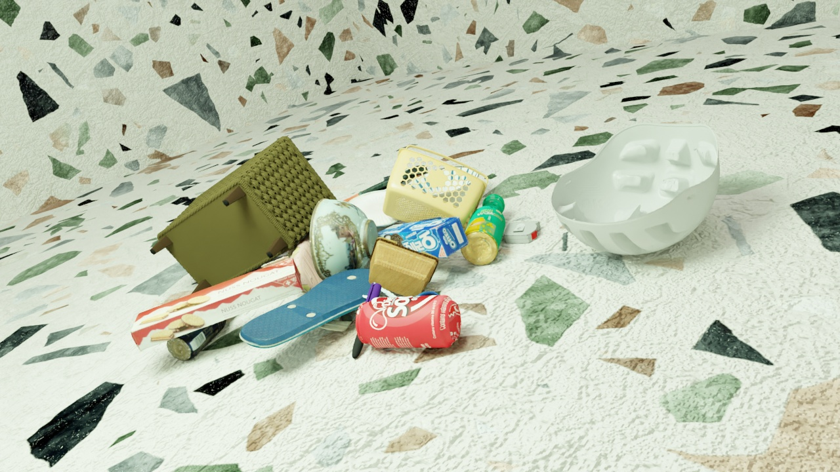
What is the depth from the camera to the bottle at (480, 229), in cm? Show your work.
Opposite edges: (496, 194), (474, 264)
Actual span across the view ~ 14.0 cm
Span in pixels = sqrt((496 - 474)**2 + (264 - 194)**2) = 73 px
Focal length ~ 600 px
Distance = focal length * actual span / span in pixels = 600 * 14.0 / 73 = 115.1 cm
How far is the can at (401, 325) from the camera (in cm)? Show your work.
Opposite edges: (355, 322), (461, 321)
Actual span across the view ~ 15.4 cm
Span in pixels = sqrt((461 - 355)**2 + (322 - 321)**2) = 106 px
Distance = focal length * actual span / span in pixels = 600 * 15.4 / 106 = 87.2 cm
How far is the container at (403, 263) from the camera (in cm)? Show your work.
Opposite edges: (370, 258), (429, 281)
Actual span across the view ~ 10.7 cm
Span in pixels = sqrt((429 - 370)**2 + (281 - 258)**2) = 63 px
Distance = focal length * actual span / span in pixels = 600 * 10.7 / 63 = 101.9 cm
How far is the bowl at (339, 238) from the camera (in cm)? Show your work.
Opposite edges: (325, 198), (325, 278)
Actual span across the view ~ 15.0 cm
Span in pixels = 278 - 198 = 80 px
Distance = focal length * actual span / span in pixels = 600 * 15.0 / 80 = 112.5 cm
